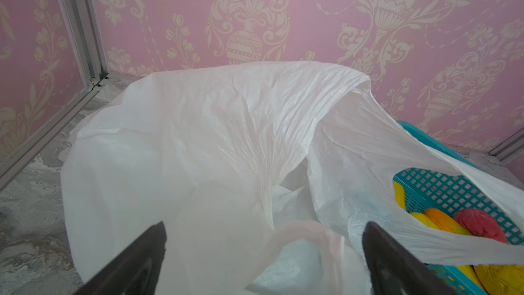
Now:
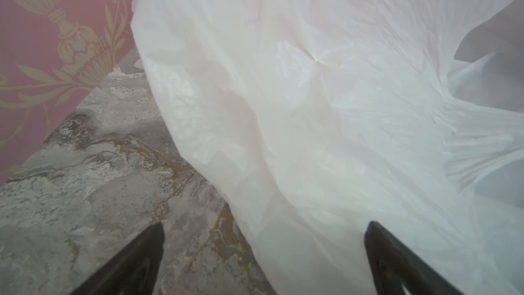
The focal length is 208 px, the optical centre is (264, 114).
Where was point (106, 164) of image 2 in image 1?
[24, 266]
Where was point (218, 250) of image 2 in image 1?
out of view
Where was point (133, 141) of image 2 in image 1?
[52, 242]
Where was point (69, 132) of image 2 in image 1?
out of view
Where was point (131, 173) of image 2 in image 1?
[48, 274]
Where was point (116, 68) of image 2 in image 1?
[38, 159]
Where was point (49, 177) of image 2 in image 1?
out of view
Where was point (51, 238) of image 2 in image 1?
out of view
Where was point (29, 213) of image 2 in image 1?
out of view
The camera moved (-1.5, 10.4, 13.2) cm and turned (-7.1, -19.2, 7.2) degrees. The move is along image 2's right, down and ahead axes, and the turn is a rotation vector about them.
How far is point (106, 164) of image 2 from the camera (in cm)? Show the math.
Match in image 1: (24, 266)
Lens distortion: small, but non-square pixels can throw off triangulation
Estimated depth ≈ 17.2 cm
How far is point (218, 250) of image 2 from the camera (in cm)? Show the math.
Match in image 1: out of view, so can't triangulate
Estimated depth ≈ 12.8 cm
